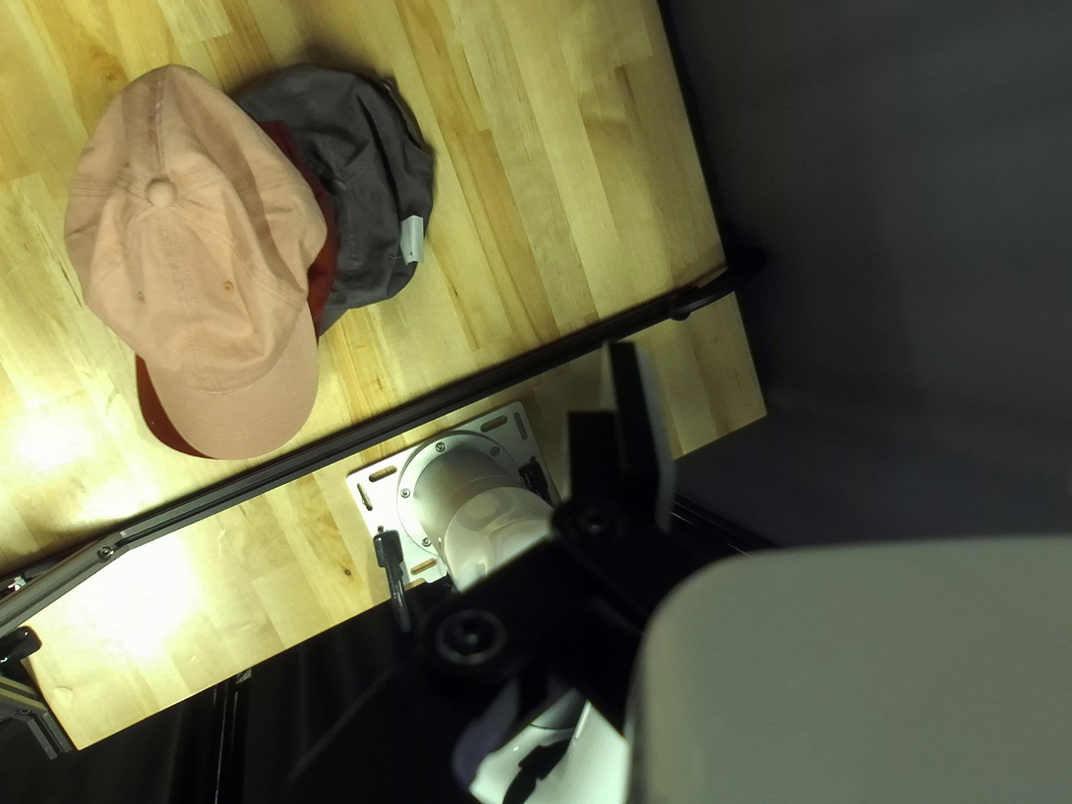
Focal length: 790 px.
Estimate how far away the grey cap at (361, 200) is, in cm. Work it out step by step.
True size: about 18.6 cm
Endpoints: (311, 65), (395, 293)
Apparent size = sqrt((395 - 311)^2 + (293 - 65)^2) = 243 px
Depth = focal length * true size / apparent size = 790 * 18.6 / 243 = 60.5 cm
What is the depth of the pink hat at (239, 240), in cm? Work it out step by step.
True size: about 16.7 cm
Endpoints: (113, 330), (311, 189)
Apparent size = sqrt((311 - 113)^2 + (330 - 189)^2) = 243 px
Depth = focal length * true size / apparent size = 790 * 16.7 / 243 = 54.3 cm
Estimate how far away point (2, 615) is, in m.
0.578
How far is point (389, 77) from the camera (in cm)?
67.4
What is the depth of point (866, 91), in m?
0.580
